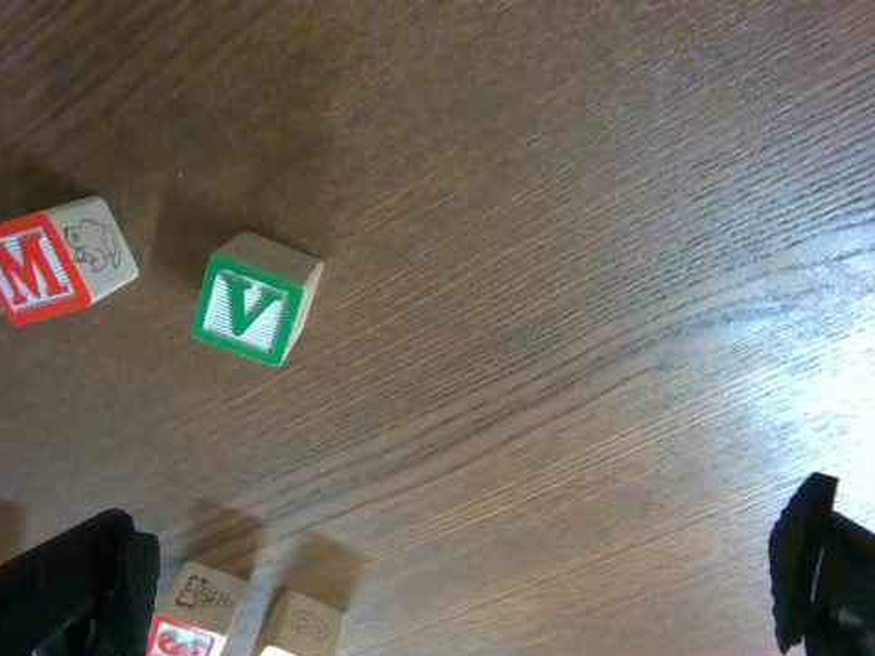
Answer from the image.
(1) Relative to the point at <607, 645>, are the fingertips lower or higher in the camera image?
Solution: In the camera image, the fingertips appear higher than the point at <607, 645>.
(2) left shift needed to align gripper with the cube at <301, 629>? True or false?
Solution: True
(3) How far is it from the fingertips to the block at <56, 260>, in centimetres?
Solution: 15.0 centimetres in a straight line.
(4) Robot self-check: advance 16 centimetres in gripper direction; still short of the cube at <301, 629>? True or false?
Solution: False
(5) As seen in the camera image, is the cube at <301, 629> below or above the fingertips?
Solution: The cube at <301, 629> appears below the fingertips in the camera image.
